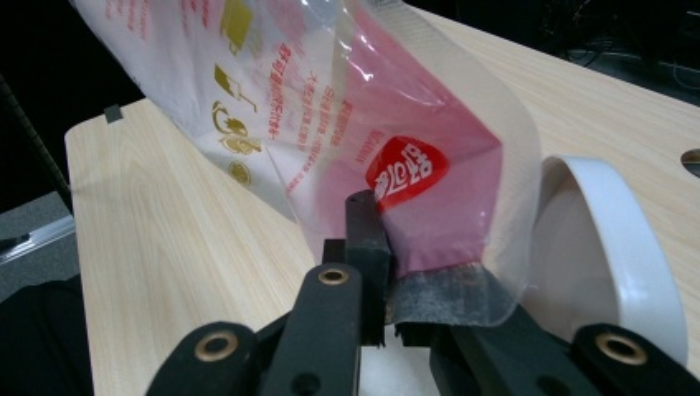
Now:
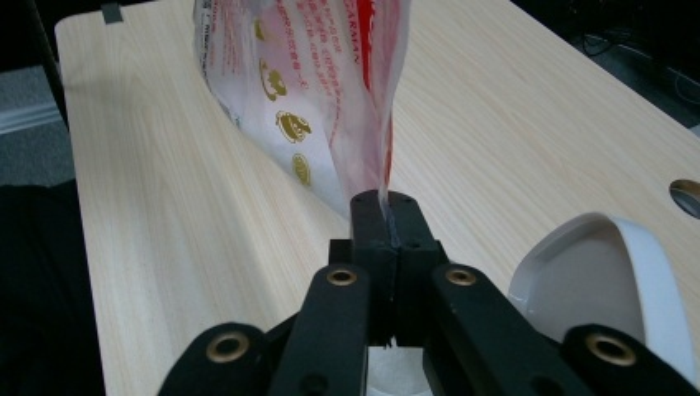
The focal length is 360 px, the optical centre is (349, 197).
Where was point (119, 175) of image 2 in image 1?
[119, 252]
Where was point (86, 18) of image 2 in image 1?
[91, 123]
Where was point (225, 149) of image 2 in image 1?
[218, 210]
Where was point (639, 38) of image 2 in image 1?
[623, 43]
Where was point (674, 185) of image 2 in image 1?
[686, 157]
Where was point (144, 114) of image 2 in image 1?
[142, 193]
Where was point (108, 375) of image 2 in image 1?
out of view
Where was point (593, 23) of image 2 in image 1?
[573, 39]
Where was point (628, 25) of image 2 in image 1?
[608, 34]
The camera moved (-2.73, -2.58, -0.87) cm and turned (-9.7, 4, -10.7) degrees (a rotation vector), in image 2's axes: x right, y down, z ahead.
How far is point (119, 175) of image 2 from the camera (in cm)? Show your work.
Same point in image 1: (119, 252)
Lens distortion: small
Corrected for the turn = (119, 252) rotated by (9.7, -4, 10.7) degrees = (82, 144)
Disparity in x = 82 − 119 = -37 px
Pixels from centre = 82 − 349 = -267 px
Depth = (focal length × move right − pixels from centre × move ahead) ÷ disparity = (360 × (-2.73) − (-267) × (-0.87)) ÷ (-37) = (-982.8 − 232.29) ÷ (-37) = -1215.09 ÷ (-37) = 32.8 cm
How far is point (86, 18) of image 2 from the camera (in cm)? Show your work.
Same point in image 1: (91, 123)
Lens distortion: small
Corrected for the turn = (91, 123) rotated by (9.7, -4, 10.7) degrees = (59, -6)
Disparity in x = 59 − 86 = -27 px
Pixels from centre = 59 − 349 = -290 px
Depth = (focal length × move right − pixels from centre × move ahead) ÷ disparity = (360 × (-2.73) − (-290) × (-0.87)) ÷ (-27) = (-982.8 − 252.3) ÷ (-27) = -1235.1 ÷ (-27) = 45.7 cm
